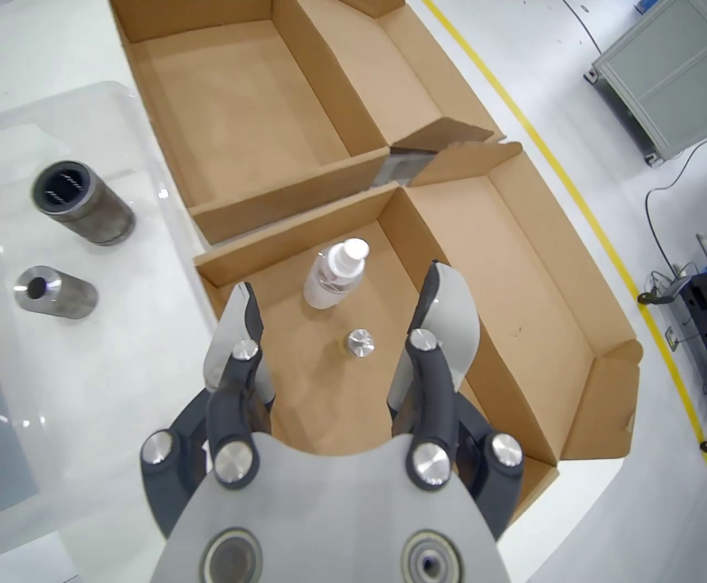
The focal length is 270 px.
Now find how far the large sleeve at column 83, row 202 is from the small sleeve at column 54, row 290.
=> 74 mm
I'd like to know the width of the disc.
=> 27 mm
Please identify which of the disc and the bottle is nearest the camera.
=> The bottle
